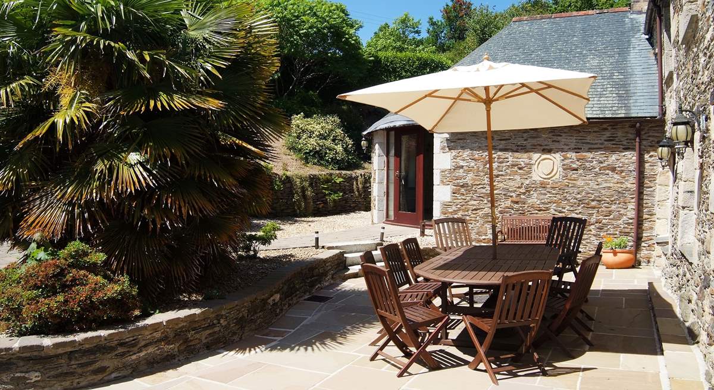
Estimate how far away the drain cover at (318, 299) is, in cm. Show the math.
Opposite edges: (304, 299), (333, 297)
Real span ≈ 37.9 cm
Span in the image = √((333 − 304)² + (299 − 297)²) = 29 px
Focal length ≈ 520 px
Distance from the camera = focal length × real span ÷ span in the image = 520 × 37.9 ÷ 29 = 679.6 cm
